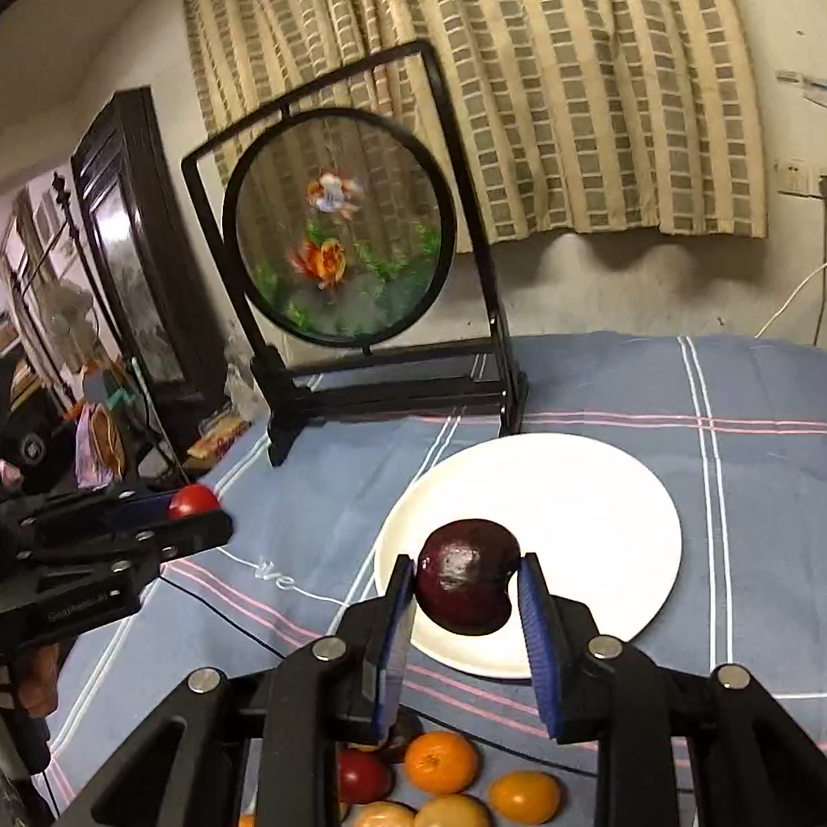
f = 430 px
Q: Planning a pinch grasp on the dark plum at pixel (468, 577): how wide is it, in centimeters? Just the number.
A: 2.5
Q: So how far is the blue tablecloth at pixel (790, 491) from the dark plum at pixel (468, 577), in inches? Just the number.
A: 14.3
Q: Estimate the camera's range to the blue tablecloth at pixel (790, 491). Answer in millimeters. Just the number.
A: 318
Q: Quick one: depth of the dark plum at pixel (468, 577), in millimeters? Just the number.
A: 108
